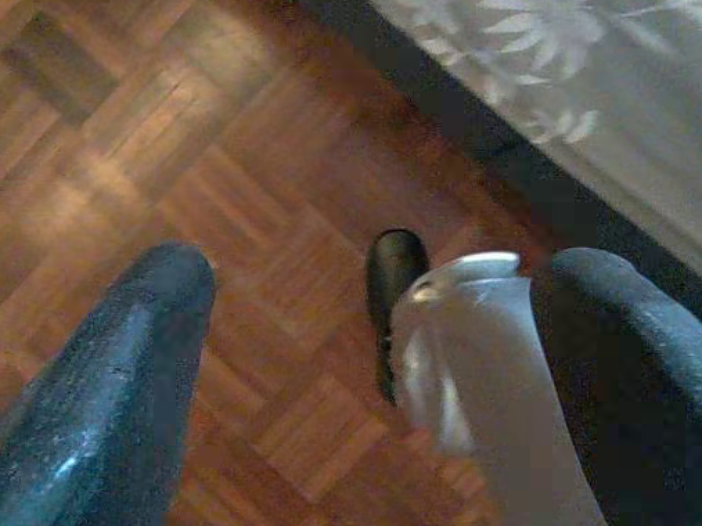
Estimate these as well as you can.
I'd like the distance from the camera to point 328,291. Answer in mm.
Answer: About 657 mm from the camera.
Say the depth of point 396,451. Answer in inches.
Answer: Approximately 26.5 in.
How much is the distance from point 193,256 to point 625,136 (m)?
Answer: 0.334 m
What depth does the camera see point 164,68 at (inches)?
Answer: It's 24.9 in away.
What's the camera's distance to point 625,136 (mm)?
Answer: The camera is 351 mm from point 625,136.
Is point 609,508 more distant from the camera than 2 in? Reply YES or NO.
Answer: YES.
